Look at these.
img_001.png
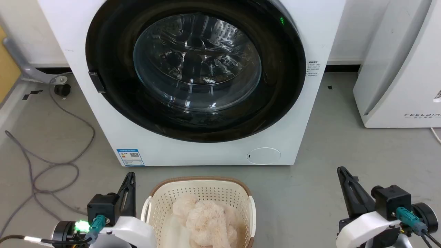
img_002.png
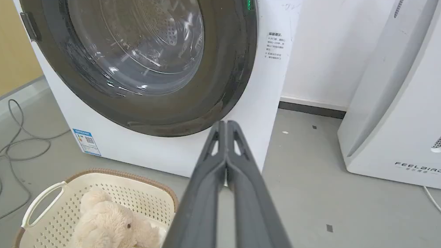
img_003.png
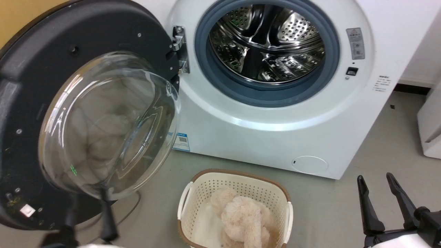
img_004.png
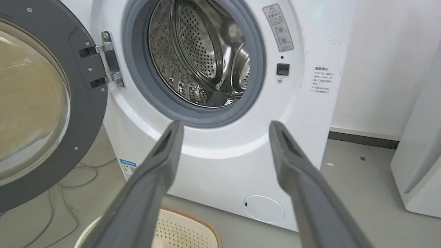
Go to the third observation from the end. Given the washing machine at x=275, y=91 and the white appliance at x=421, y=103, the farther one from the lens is the white appliance.
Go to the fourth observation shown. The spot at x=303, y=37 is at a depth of 34 cm.
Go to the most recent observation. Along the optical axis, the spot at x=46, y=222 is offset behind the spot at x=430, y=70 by 14 cm.
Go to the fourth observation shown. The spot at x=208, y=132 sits 54 cm from the camera.
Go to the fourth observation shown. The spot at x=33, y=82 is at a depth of 41 cm.
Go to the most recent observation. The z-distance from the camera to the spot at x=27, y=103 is 42 cm.
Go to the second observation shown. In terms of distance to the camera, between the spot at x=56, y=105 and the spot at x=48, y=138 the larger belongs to the spot at x=56, y=105.
